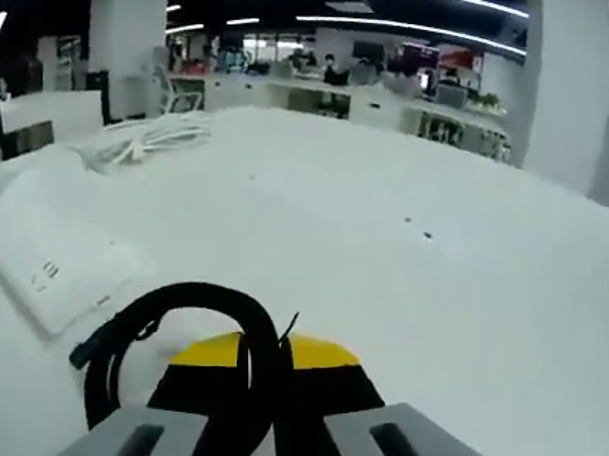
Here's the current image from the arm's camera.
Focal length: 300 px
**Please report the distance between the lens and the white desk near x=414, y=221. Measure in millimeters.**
~315mm

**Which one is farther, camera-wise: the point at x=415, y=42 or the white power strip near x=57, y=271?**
the point at x=415, y=42

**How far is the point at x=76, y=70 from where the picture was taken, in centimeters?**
~331.6cm

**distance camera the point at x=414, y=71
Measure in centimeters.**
~411.3cm

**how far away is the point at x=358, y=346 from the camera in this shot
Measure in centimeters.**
~16.6cm

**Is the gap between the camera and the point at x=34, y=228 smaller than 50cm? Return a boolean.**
true

